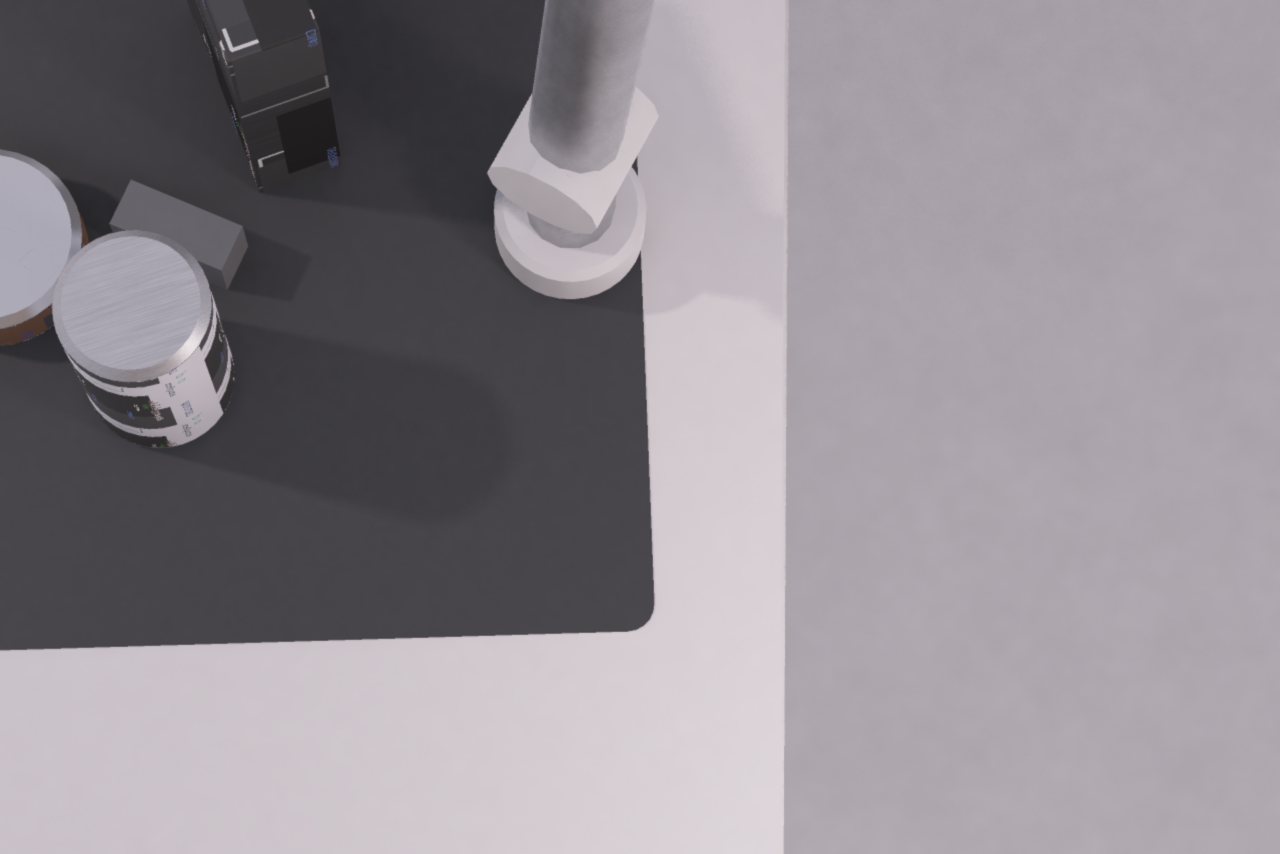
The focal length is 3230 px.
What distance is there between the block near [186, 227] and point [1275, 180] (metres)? 1.02 m
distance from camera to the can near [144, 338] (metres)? 1.34 m
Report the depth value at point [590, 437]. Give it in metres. 1.47 m
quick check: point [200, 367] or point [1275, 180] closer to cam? point [200, 367]
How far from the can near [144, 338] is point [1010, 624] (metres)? 0.94 m
